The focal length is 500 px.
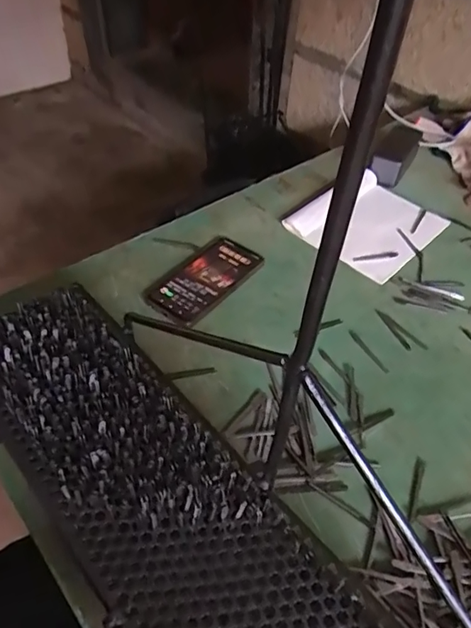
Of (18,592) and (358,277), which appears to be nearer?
(18,592)

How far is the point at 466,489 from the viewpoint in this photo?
1.555ft

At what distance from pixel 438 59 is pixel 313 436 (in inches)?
36.85

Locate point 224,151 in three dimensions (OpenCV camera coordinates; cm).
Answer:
(-3.0, -44.9, 137.5)

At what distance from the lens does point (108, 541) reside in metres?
0.362

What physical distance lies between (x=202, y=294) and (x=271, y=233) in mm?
159

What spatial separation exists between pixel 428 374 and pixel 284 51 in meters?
0.899

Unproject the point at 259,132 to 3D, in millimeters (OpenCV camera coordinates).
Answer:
(66, -489, 1339)

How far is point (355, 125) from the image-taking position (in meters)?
0.180

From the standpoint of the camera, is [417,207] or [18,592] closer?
[18,592]

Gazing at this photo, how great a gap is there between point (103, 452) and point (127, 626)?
121 millimetres

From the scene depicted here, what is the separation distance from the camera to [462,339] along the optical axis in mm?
609

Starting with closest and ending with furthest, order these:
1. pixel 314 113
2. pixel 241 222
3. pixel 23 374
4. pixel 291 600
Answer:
pixel 291 600 → pixel 23 374 → pixel 241 222 → pixel 314 113

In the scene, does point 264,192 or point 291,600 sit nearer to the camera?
point 291,600

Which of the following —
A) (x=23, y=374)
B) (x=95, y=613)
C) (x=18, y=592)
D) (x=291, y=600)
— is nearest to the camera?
(x=291, y=600)

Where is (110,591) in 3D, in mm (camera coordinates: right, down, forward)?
(-85, 189, 339)

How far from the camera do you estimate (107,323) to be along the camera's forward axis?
19.96 inches

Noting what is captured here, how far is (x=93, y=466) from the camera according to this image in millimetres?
392

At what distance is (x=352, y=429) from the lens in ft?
1.683

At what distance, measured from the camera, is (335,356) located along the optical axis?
0.580 meters

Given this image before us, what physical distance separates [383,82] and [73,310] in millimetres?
403

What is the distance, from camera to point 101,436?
1.337ft

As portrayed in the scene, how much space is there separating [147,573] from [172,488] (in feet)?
0.195
